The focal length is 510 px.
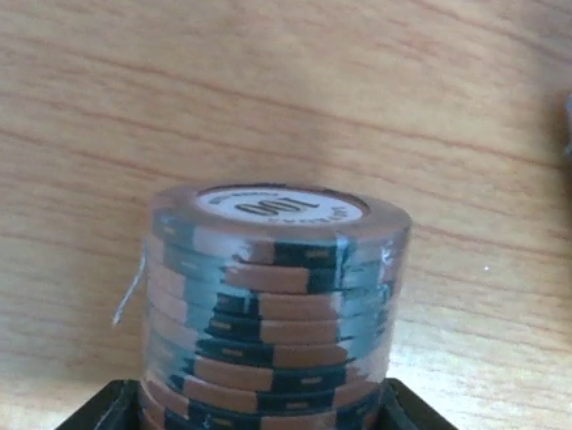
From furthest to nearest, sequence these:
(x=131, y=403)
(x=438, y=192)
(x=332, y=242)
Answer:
(x=438, y=192)
(x=131, y=403)
(x=332, y=242)

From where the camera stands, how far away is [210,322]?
0.066 metres

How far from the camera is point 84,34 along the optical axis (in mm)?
87

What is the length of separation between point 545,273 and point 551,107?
35 millimetres

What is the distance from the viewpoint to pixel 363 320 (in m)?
0.069

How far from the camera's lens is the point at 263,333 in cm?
6.5

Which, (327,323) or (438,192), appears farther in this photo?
(438,192)

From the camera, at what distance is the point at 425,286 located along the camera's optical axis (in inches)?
4.33

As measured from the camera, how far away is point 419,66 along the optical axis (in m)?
0.100

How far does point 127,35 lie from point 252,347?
59 mm

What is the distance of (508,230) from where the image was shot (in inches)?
4.36

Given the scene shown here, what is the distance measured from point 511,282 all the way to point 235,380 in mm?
73

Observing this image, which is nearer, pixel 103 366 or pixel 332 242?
pixel 332 242

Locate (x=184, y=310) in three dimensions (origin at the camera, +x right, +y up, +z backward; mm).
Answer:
(-13, -13, -67)

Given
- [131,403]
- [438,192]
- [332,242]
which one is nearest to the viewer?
[332,242]

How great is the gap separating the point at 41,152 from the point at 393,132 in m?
0.066

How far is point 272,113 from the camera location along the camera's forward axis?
9.6 centimetres

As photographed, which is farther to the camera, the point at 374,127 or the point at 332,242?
the point at 374,127

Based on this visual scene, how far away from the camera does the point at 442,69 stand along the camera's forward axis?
101mm

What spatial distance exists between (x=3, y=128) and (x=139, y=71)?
26mm

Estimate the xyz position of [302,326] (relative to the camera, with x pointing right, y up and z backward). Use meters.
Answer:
(0.002, -0.014, -0.065)

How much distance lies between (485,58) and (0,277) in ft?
0.335

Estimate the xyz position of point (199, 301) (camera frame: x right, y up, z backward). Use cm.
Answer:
(-1.1, -1.1, -6.6)
